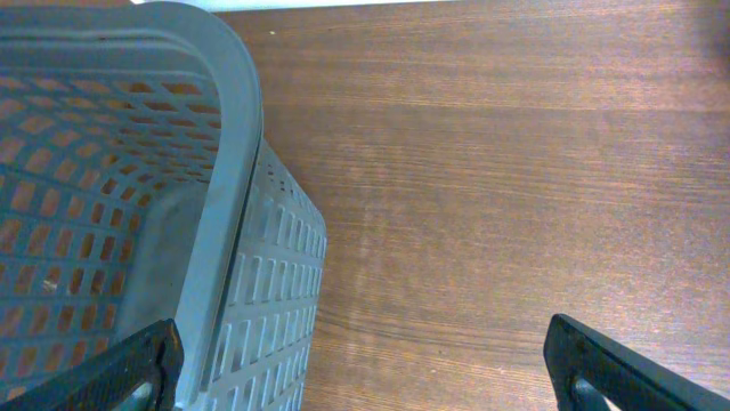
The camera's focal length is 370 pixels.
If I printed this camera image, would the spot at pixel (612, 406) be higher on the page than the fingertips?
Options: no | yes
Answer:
no
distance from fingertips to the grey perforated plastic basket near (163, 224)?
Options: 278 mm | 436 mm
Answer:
436 mm
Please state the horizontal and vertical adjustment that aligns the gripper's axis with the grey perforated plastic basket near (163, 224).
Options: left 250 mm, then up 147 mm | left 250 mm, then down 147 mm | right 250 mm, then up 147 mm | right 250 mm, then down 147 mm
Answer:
left 250 mm, then down 147 mm
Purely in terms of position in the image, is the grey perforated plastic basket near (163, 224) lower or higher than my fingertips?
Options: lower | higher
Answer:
higher
